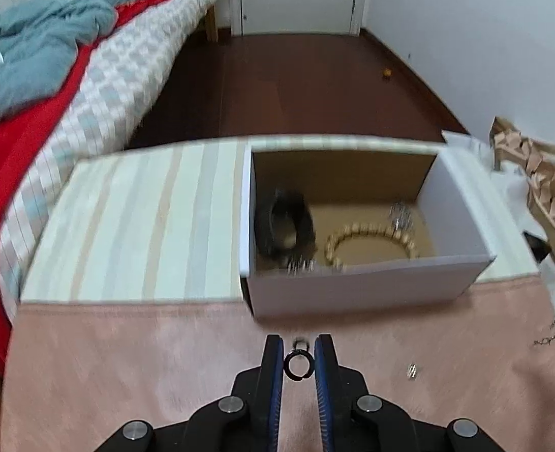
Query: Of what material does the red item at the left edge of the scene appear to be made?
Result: The red item appears to be made of fabric.
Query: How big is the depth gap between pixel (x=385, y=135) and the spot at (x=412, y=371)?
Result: About 94.6 centimetres.
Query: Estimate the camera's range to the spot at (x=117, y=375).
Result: About 20.4 centimetres.
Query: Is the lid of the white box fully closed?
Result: No, the box is open.
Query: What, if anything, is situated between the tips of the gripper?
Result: A small, dark, ring-shaped object.
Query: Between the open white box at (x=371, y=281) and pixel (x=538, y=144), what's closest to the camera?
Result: The open white box at (x=371, y=281).
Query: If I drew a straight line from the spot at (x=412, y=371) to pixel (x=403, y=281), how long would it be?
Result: About 7.6 centimetres.
